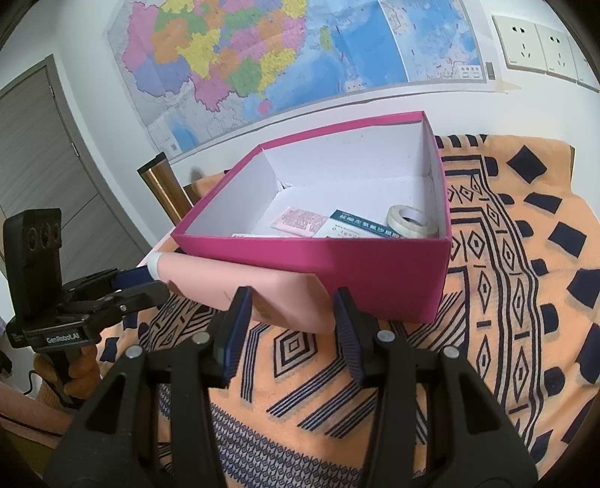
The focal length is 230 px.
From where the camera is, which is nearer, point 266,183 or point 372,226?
point 372,226

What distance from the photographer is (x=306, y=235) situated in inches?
11.50

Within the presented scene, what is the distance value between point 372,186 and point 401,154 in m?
0.07

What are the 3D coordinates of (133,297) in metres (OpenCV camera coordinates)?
(-0.114, 0.045, 0.135)

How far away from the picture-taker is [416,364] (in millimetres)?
62

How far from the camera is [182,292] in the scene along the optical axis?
0.17 meters

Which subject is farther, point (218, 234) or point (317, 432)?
point (218, 234)

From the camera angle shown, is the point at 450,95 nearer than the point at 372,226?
No

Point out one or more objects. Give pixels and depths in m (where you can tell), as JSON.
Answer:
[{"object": "teal carton", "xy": [348, 227], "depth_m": 0.217}, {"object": "tape roll", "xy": [413, 220]}, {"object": "orange patterned cloth", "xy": [507, 301]}, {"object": "smaller pink tube", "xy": [251, 282]}, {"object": "box", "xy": [375, 270], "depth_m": 0.145}]

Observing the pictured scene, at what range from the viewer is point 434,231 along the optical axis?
20.2 centimetres

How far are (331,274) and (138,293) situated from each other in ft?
0.48

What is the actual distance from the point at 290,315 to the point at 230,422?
141 mm

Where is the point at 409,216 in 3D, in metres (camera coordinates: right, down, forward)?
(0.137, -0.022, 0.241)

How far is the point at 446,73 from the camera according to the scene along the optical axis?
21.7 centimetres

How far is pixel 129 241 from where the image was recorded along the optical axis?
4.026 feet

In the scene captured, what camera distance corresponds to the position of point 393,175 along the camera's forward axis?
33.6 centimetres

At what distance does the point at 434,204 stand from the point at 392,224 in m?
0.10

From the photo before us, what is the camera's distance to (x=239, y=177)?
36.7 centimetres
